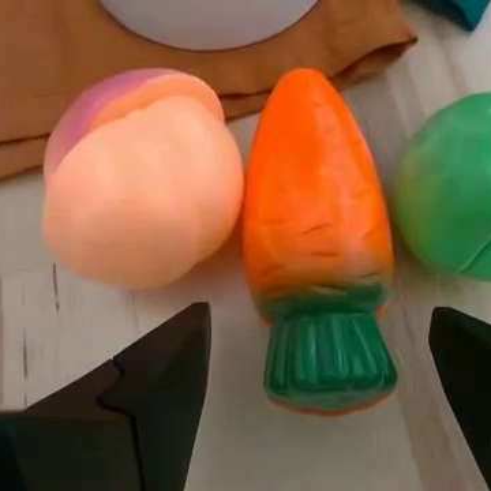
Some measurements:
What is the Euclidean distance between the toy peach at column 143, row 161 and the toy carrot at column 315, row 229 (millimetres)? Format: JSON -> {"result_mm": 40}
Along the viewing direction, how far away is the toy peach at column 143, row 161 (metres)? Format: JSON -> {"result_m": 0.095}
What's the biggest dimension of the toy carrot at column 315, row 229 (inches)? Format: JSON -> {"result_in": 3.6}
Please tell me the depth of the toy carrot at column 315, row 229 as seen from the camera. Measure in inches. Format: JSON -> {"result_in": 3.9}
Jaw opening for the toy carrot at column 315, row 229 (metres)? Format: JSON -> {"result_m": 0.035}
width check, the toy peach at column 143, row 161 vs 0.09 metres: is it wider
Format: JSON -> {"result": false}
